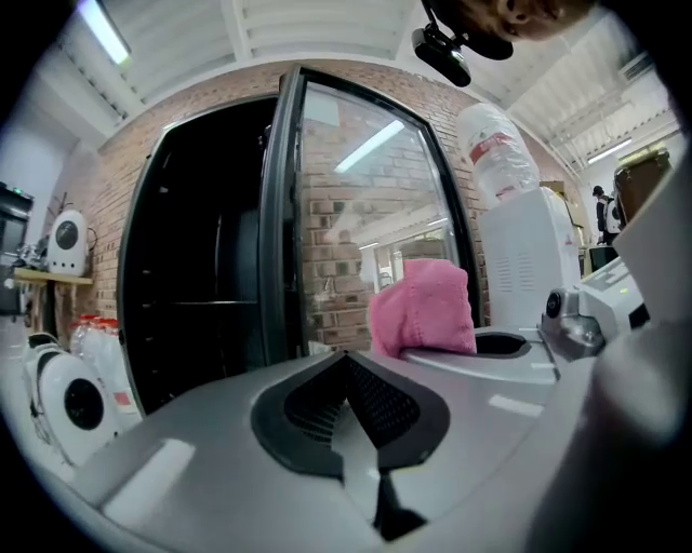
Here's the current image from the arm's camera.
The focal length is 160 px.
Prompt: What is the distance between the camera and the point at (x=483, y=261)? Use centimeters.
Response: 66.6 cm

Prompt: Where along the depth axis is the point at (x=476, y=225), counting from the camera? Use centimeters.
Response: 68.7 cm

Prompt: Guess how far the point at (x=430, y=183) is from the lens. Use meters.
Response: 0.307 m

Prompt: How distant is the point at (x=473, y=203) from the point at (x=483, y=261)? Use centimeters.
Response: 31.8 cm

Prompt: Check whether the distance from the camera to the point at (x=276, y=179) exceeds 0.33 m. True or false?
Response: false

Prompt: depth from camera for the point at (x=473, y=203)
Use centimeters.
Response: 70.2 cm

